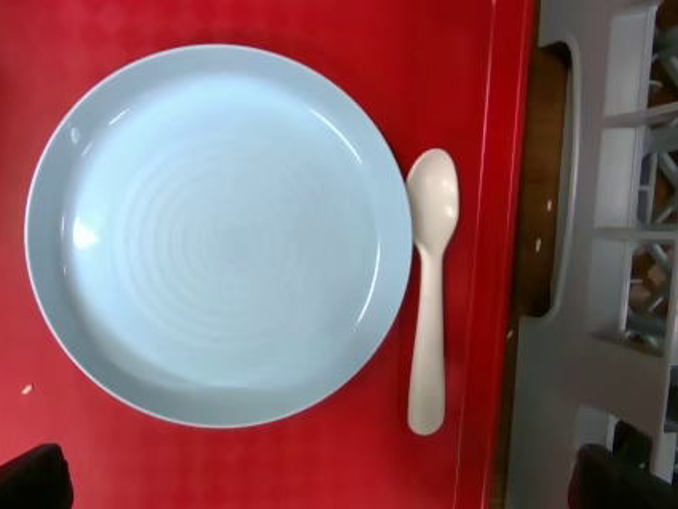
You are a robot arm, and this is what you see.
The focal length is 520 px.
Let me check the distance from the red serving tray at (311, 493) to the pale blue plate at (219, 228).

6.3 in

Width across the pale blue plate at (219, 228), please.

My estimate is 7.4 in.

